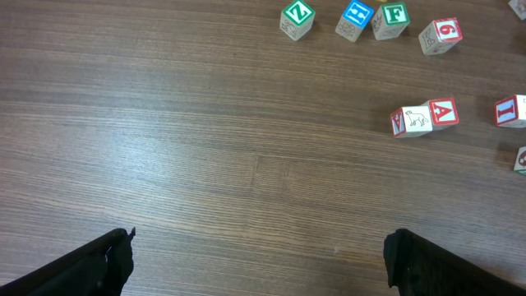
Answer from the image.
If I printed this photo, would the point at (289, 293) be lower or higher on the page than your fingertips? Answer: lower
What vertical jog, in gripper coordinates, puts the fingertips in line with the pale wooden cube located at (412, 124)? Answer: 31 millimeters down
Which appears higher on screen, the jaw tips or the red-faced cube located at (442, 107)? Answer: the red-faced cube located at (442, 107)
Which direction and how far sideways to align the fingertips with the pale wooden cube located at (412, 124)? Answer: 161 millimeters to the right
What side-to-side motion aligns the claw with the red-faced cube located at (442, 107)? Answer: 197 millimeters to the right
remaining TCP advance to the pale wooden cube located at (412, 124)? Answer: 201 millimeters
